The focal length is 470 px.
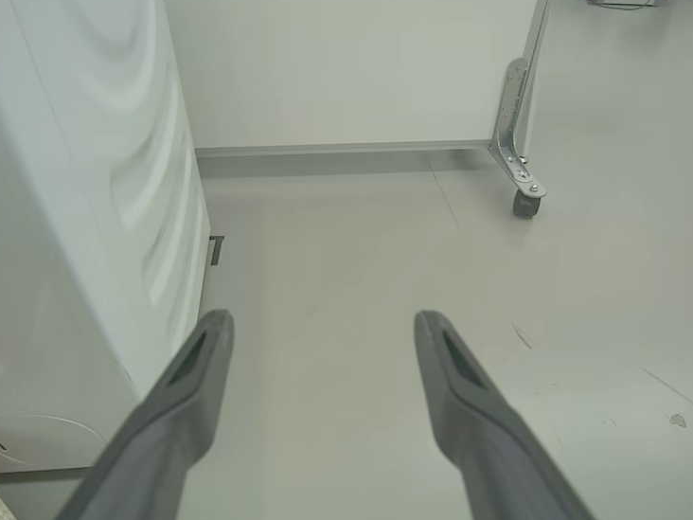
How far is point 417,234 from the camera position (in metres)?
0.82

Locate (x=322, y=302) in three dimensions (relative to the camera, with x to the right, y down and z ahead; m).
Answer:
(-0.035, 0.062, 0.682)

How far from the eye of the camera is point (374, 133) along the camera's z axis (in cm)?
90.9

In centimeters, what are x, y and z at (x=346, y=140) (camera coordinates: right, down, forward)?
(-0.1, -22.8, 91.3)

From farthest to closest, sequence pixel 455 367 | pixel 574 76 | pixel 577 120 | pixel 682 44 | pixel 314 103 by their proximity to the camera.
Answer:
pixel 682 44 → pixel 574 76 → pixel 577 120 → pixel 314 103 → pixel 455 367

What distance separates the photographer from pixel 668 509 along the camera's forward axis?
0.48 metres

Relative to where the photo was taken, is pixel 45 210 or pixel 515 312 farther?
pixel 515 312

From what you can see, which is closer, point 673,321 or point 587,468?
point 587,468

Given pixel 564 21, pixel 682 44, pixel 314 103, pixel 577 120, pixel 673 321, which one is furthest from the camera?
pixel 564 21

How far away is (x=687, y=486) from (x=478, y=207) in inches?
20.86

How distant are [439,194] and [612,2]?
6.510 ft

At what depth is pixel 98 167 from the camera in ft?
1.06

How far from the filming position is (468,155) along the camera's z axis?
1.05m

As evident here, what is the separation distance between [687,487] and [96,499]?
618 mm

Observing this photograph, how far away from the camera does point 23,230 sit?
0.26 m

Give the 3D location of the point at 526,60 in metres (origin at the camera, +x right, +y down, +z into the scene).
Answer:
(0.309, -0.343, 0.841)

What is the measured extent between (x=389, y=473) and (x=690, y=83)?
59.27 inches

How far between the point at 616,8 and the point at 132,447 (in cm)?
271.9

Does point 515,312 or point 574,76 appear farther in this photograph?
point 574,76

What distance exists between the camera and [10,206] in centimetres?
24.5

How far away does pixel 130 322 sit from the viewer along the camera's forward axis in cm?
36.7

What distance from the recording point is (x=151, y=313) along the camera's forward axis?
16.56 inches

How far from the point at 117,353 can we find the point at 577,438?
1.607 ft
